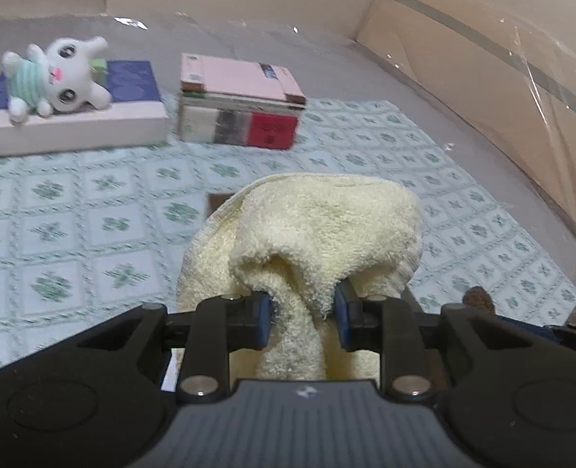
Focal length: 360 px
1. Straight-line distance, the bunched cream towel @ (315,226) to the surface at (545,167)? A rough figure will do.
~1209 millimeters
2. camera to the bunched cream towel @ (315,226) distance pls
A rough figure will do.
~143 millimeters
3. Q: distance between the surface at (194,159) and the surface at (122,162)? A rough figure will do.
~124 millimeters
